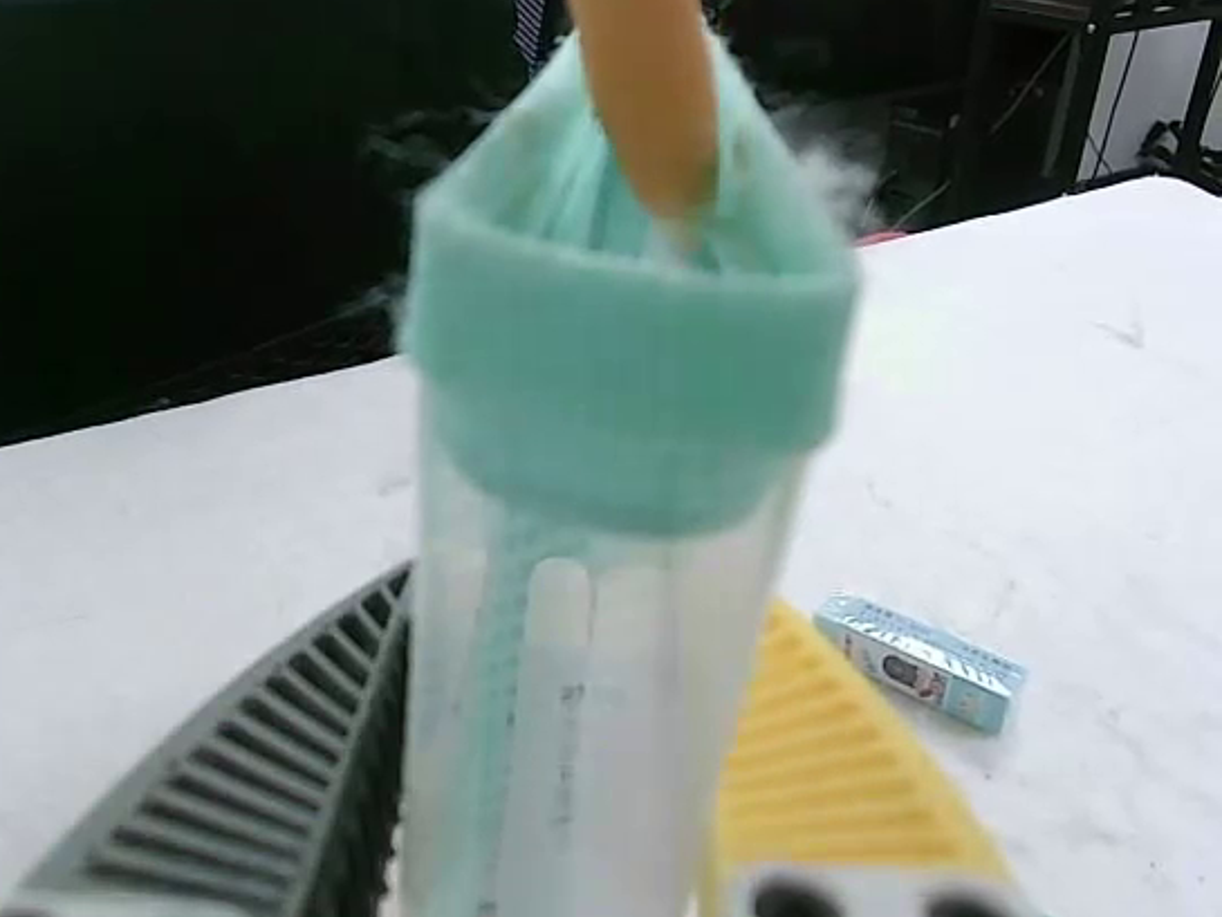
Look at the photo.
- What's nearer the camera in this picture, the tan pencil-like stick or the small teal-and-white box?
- the tan pencil-like stick
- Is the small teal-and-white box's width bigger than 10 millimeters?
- yep
